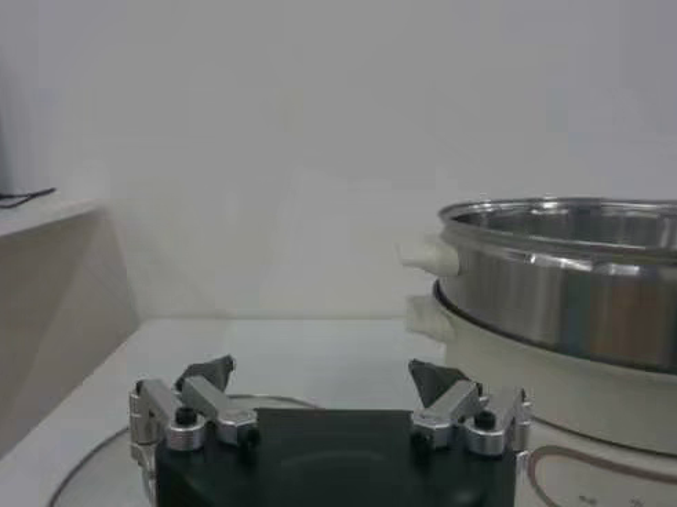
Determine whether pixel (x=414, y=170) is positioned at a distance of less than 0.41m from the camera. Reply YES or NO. NO.
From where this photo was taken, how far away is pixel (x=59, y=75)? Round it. 0.67m.
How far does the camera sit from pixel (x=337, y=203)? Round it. 0.73m.
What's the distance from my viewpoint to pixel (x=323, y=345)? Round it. 0.67m.
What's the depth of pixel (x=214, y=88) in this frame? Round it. 0.68m.
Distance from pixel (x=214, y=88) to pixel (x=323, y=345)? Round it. 0.42m.
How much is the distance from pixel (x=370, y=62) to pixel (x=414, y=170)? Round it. 0.17m.
